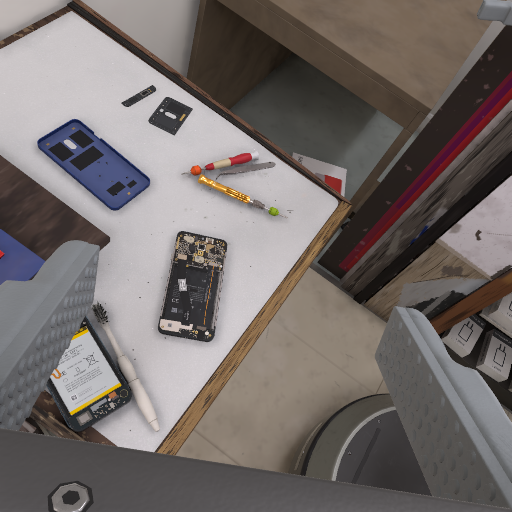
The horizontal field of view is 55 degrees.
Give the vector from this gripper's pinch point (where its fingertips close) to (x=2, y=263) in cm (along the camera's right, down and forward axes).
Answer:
(-26.9, -0.7, 37.2)

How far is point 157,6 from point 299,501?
4.038ft

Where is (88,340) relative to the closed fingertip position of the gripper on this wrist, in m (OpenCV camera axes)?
(-0.199, 0.087, 0.438)

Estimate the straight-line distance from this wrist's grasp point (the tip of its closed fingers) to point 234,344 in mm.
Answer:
505

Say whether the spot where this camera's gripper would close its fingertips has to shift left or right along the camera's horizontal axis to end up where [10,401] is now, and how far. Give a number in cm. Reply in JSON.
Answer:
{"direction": "left", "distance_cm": 4.3}

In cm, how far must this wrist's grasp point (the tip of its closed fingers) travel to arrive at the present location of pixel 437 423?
6.4

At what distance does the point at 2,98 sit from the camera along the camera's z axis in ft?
2.409

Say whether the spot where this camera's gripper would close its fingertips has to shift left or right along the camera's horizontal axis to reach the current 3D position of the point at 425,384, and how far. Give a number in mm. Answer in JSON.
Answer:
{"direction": "right", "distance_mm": 47}

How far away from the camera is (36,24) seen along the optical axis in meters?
0.823

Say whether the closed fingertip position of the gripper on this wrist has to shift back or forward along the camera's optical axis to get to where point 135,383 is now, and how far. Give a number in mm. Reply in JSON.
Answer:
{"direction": "forward", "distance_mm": 429}

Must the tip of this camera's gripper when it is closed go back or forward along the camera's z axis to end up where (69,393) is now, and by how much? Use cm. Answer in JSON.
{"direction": "forward", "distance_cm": 40.3}

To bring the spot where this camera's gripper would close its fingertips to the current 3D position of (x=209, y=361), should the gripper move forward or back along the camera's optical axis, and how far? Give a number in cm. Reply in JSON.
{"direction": "forward", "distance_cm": 47.4}

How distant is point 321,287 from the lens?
1.613 metres

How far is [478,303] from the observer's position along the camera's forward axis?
4.309 ft

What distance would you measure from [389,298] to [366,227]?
26.4cm

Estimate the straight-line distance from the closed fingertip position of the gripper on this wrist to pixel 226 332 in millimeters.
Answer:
508

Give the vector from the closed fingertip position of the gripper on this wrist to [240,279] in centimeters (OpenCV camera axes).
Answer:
(-1.9, 1.9, 54.2)

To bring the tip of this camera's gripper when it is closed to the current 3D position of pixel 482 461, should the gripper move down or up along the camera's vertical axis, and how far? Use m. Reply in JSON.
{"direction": "down", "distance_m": 0.026}

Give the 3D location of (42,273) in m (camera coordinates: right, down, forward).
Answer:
(-0.053, 0.004, 0.121)

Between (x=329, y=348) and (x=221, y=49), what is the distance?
96.8 cm
